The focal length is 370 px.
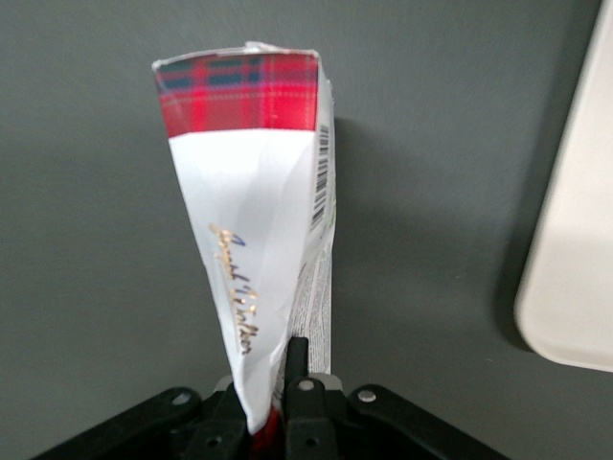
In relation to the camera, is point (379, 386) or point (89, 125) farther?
point (89, 125)

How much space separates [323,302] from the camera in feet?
0.680

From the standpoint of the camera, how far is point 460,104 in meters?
0.203

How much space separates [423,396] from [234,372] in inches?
7.39

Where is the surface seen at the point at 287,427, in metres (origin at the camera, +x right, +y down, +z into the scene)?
(-0.005, 0.047, 0.090)

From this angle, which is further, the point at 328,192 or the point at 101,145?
the point at 101,145

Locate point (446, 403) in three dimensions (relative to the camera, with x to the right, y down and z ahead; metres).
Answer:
(0.091, 0.112, 0.244)

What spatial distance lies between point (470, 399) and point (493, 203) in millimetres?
129

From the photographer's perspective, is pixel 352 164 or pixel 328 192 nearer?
pixel 328 192

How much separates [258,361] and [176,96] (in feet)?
0.229

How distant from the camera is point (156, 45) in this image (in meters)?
0.208

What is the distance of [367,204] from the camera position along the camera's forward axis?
219mm

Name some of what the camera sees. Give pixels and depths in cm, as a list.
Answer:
- box (259, 220): 9.1 cm

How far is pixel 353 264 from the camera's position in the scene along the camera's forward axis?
228 mm

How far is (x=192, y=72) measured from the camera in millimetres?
87

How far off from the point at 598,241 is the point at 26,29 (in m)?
0.347

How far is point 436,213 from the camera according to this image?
0.712 feet

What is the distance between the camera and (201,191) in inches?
3.56
